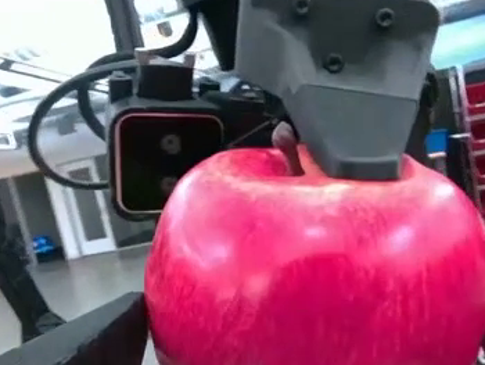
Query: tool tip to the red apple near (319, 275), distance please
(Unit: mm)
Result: About 35 millimetres.
